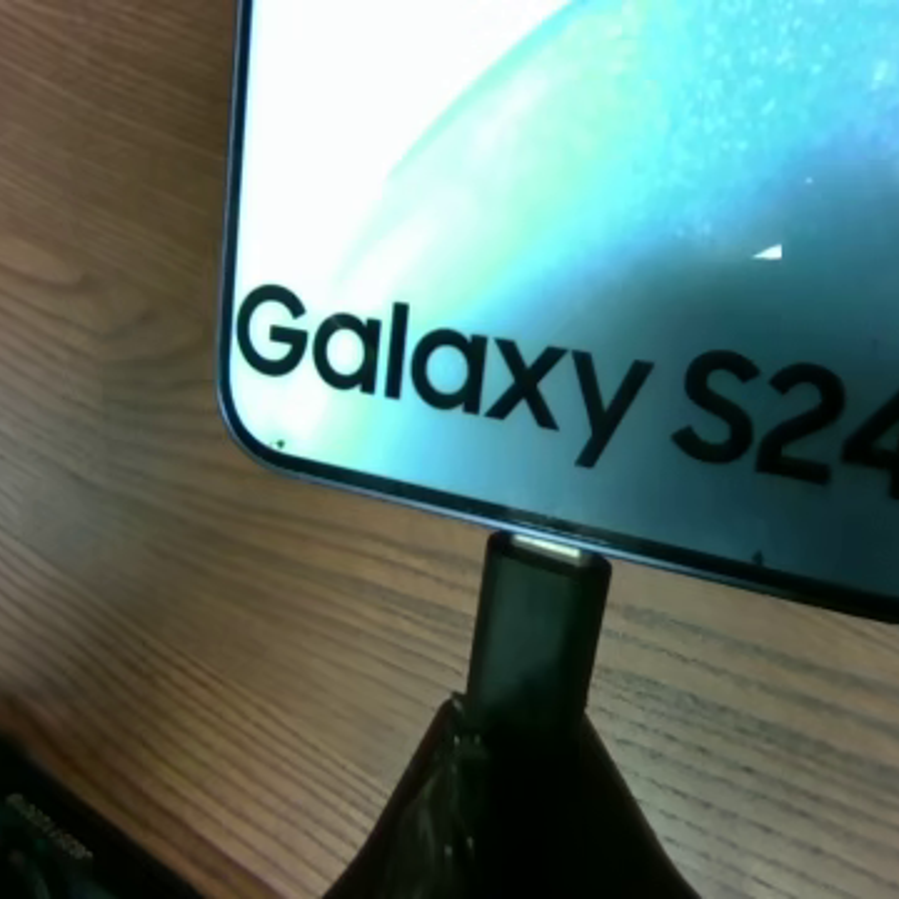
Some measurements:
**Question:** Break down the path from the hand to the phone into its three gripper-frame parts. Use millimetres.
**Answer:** right 12mm, then up 57mm, then back 0mm

